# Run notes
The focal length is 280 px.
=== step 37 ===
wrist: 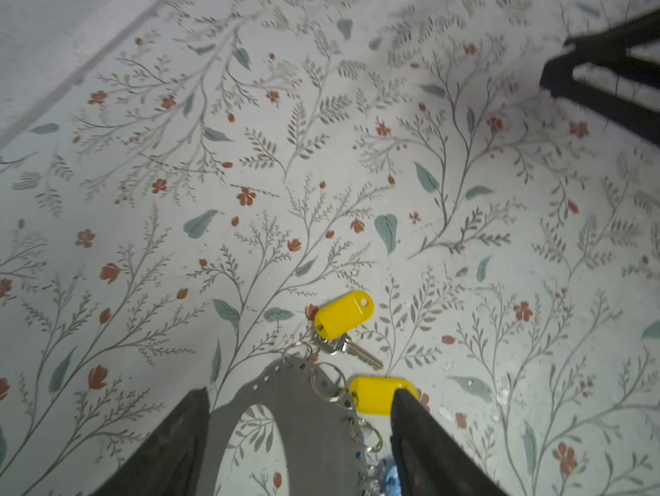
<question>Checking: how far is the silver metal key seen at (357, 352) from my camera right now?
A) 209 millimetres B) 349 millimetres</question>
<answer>A)</answer>
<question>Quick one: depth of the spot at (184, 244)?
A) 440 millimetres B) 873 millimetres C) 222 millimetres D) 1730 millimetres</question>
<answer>C)</answer>
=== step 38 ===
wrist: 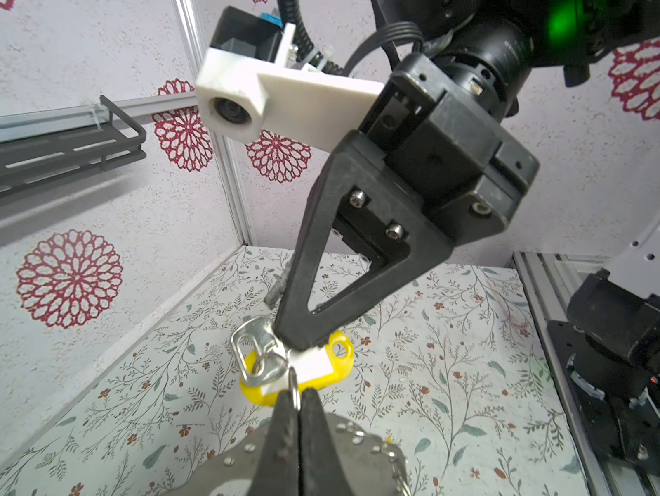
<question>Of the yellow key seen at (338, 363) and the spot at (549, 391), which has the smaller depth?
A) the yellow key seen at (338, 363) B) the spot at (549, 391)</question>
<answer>A)</answer>
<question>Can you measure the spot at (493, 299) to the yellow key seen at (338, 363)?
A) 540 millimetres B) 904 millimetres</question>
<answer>A)</answer>
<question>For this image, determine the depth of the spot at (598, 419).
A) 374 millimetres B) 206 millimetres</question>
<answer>A)</answer>
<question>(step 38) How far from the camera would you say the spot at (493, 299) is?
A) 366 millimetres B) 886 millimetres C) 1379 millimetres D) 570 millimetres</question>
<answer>D)</answer>
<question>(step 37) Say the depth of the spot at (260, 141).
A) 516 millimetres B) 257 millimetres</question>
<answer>B)</answer>
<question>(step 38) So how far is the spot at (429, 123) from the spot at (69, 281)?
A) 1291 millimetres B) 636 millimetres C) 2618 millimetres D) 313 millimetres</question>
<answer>B)</answer>
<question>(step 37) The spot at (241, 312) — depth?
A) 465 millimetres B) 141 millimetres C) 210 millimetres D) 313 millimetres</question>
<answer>C)</answer>
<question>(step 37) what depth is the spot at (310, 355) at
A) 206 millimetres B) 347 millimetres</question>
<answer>A)</answer>
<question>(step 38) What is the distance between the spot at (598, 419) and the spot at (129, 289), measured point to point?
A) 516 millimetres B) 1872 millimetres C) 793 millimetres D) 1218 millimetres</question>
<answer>C)</answer>
